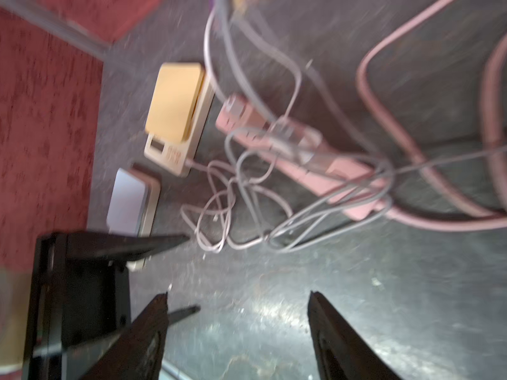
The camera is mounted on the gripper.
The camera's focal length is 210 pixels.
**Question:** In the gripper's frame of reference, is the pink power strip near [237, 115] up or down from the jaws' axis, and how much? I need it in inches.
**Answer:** 1.9 in up.

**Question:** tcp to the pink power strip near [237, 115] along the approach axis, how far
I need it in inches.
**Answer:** 6.9 in.

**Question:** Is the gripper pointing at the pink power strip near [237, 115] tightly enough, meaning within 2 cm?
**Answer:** No.

